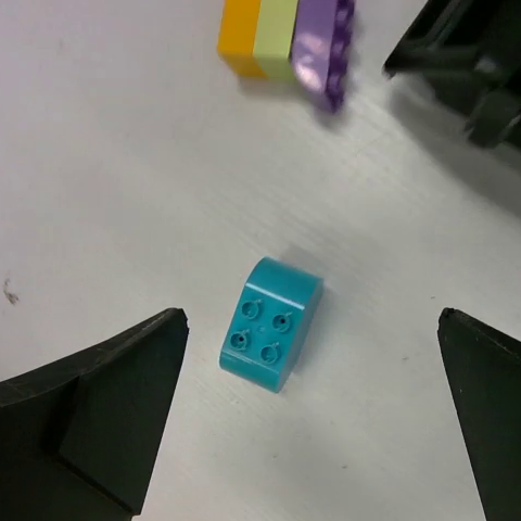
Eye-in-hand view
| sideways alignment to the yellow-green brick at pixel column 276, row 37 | left by 1.7 cm |
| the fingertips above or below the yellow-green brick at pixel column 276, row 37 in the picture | below |
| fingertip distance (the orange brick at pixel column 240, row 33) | 15.0 cm |
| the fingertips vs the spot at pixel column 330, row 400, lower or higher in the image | higher |
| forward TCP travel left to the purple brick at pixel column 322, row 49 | 12.6 cm |
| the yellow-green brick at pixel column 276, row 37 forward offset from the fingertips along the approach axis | 13.5 cm |
